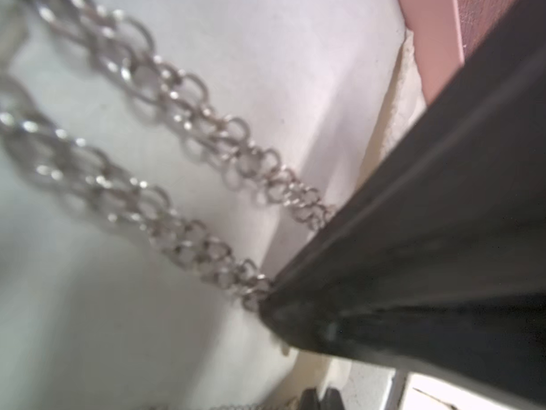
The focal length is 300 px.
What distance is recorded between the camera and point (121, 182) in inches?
2.33

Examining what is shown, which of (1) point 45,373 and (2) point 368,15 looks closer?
(1) point 45,373

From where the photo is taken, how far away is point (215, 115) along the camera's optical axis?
0.070 metres

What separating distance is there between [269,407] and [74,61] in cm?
10.1

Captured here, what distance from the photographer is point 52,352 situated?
0.181 ft

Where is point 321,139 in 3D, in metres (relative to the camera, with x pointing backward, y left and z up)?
(-0.096, -0.016, 0.020)

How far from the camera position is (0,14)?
0.048 meters

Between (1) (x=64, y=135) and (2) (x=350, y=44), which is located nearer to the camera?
(1) (x=64, y=135)

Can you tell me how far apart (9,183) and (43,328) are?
0.022m

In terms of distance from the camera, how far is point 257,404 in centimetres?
9.6

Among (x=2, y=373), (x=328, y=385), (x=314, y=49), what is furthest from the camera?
(x=328, y=385)

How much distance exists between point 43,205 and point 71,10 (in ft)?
0.093

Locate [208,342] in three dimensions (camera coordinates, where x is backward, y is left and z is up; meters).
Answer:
(-0.079, 0.016, -0.033)

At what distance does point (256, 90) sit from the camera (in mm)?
76

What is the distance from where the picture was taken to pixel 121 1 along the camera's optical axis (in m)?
0.055

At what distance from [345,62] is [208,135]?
5.7 centimetres

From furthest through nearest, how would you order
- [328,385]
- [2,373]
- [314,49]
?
[328,385], [314,49], [2,373]

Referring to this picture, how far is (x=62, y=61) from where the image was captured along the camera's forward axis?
0.173ft

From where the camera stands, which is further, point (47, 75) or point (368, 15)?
point (368, 15)

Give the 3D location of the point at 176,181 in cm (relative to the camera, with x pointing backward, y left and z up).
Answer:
(-6.6, 2.0, 0.4)

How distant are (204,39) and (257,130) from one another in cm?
2.2

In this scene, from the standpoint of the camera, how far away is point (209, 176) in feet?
0.235

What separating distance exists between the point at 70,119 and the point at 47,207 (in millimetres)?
14
